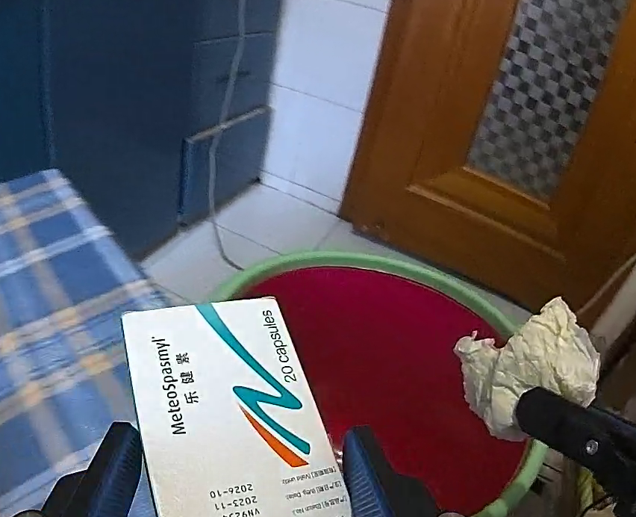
Relative to the camera, the spot at pixel x=156, y=54 sits at a depth of 80 cm.
The image puts the spot at pixel x=145, y=288 at a depth of 27 cm.
The distance from the camera to the spot at pixel x=7, y=135 is 56 cm.
The distance from the camera to the spot at pixel x=499, y=81 is 101 cm.
The range from the camera to the spot at pixel x=140, y=282 is 27 cm.
The spot at pixel x=527, y=161 is at a depth of 109 cm.
The estimated depth of the spot at pixel x=68, y=415 from the camera is 19 cm.
Measured point to point, the spot at pixel x=527, y=161 and the spot at pixel x=140, y=282 are 108 cm apart.
